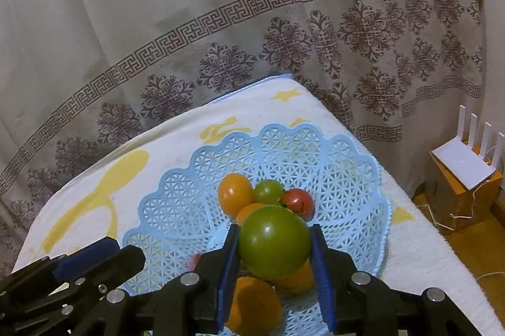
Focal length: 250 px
For the large green tomato at pixel (274, 237) to get to the light blue lattice basket at pixel (184, 221), it must be dragged across the image to the left.
the light blue lattice basket at pixel (184, 221) is the destination; in depth from the camera, the large green tomato at pixel (274, 237) goes farther
